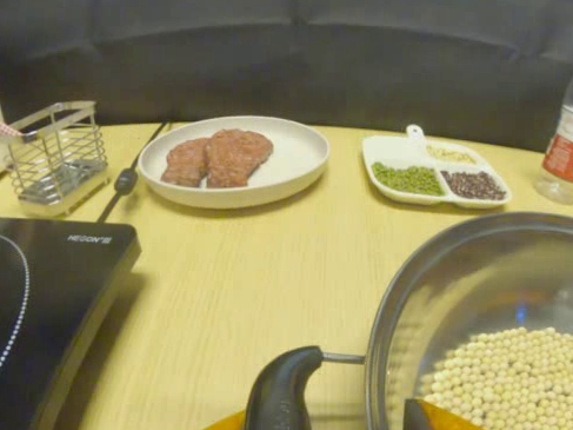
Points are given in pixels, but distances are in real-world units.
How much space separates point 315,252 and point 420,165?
0.208m

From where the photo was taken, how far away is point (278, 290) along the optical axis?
0.286 meters

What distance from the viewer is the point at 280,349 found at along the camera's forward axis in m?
0.237

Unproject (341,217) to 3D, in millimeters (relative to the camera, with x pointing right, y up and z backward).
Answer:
(55, -2, -371)

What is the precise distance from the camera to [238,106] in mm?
567

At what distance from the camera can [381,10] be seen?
1.482 ft

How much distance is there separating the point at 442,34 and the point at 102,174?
0.509m

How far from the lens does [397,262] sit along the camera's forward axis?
311mm

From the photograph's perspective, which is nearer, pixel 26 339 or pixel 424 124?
pixel 26 339

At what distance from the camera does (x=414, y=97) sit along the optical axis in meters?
0.525

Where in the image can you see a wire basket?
[50,153]

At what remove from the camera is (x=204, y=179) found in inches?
17.06

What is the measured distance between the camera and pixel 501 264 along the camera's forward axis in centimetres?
22.0

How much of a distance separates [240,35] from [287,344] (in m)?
0.480

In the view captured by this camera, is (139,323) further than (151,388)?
Yes

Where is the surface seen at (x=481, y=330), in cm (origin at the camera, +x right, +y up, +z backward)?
(13.1, -8.7, -21.9)

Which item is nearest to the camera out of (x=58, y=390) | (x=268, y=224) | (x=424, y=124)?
(x=58, y=390)

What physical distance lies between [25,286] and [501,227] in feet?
1.017
